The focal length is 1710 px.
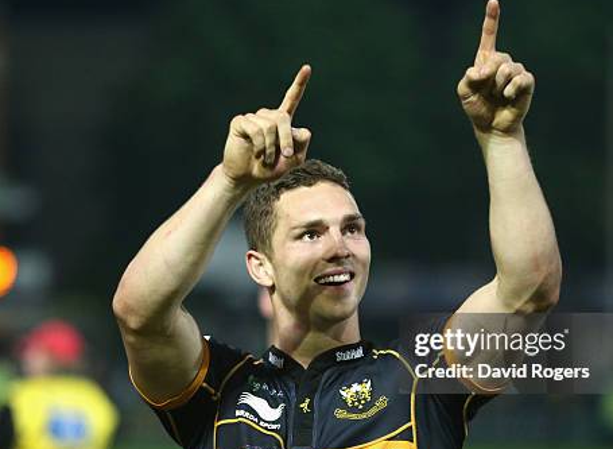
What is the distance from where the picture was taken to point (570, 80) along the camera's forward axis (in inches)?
2392

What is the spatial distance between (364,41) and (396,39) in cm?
116

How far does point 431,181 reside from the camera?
60.3m

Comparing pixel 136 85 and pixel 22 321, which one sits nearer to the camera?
pixel 22 321

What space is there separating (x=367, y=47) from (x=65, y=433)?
51464 millimetres

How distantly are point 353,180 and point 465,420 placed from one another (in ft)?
183

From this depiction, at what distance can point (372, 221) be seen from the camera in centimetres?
5943

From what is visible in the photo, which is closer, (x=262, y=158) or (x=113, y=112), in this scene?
(x=262, y=158)

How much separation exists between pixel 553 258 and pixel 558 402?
1303 inches

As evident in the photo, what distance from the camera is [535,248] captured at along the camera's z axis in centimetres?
431

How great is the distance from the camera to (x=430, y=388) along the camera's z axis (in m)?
4.59

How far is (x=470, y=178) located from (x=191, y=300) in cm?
1586

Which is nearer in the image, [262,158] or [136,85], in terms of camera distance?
[262,158]

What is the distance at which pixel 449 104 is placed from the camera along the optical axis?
5971cm

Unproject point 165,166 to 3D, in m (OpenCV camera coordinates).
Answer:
(-4.93, -2.02, 59.69)

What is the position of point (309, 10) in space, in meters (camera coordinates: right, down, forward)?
(0.10, -7.73, 61.82)

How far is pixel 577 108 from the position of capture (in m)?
60.1

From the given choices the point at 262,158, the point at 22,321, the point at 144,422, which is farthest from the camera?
the point at 22,321

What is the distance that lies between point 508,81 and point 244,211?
3.35ft

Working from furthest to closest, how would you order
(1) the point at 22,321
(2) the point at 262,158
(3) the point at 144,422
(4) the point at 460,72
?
(4) the point at 460,72
(1) the point at 22,321
(3) the point at 144,422
(2) the point at 262,158

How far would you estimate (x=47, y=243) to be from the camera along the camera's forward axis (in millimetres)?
62163

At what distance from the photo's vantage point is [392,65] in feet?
200

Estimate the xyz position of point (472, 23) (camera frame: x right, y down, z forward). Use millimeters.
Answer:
(5867, -7106, 60595)
